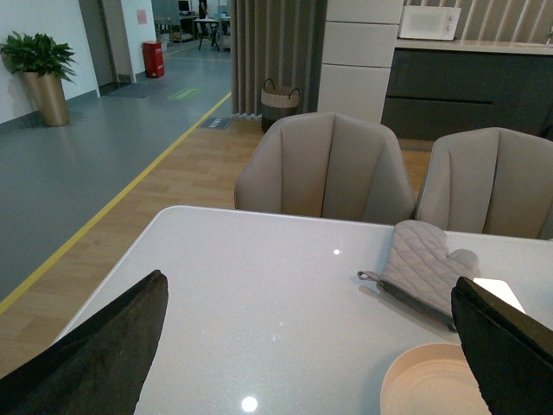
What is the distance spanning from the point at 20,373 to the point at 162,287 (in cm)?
3.9

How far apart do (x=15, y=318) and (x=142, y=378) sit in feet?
5.55

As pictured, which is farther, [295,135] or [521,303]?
[295,135]

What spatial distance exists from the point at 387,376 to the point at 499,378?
386 mm

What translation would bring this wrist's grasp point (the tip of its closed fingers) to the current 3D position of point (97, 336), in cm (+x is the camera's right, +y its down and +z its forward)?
(-4.6, 0.4, -3.1)

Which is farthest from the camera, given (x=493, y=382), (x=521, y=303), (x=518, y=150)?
(x=518, y=150)

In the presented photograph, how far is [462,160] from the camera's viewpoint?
83.2cm

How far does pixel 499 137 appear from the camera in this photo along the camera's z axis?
835 mm

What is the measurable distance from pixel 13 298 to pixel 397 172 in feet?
5.34

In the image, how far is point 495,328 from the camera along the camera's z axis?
81 mm

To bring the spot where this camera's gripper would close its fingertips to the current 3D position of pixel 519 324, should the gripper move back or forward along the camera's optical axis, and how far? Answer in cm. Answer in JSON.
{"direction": "back", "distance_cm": 2.5}

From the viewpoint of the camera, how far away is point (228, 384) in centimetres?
43.3

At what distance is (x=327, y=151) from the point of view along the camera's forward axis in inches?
34.60

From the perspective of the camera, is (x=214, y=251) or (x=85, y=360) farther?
(x=214, y=251)

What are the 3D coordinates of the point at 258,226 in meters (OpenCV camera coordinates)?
(-0.039, 0.031, 0.777)

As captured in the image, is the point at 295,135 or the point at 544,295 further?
the point at 295,135

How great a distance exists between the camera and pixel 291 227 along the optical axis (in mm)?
775

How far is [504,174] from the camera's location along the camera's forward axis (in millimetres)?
839

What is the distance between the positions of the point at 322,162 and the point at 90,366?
84.9 centimetres

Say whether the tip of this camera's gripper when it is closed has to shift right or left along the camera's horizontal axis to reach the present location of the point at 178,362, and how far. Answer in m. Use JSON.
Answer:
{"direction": "left", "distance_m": 0.140}

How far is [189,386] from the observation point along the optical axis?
16.86 inches

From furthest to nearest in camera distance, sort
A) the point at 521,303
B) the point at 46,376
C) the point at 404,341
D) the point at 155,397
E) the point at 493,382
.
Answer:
the point at 521,303 > the point at 404,341 > the point at 155,397 > the point at 493,382 > the point at 46,376

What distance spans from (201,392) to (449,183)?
2.380ft

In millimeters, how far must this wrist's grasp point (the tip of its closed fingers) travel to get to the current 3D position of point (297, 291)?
496

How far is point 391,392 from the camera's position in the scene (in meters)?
0.42

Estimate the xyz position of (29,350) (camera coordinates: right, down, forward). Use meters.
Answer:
(-0.910, 0.511, 1.262)

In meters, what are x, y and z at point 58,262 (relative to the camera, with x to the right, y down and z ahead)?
(-1.070, 0.246, 1.679)
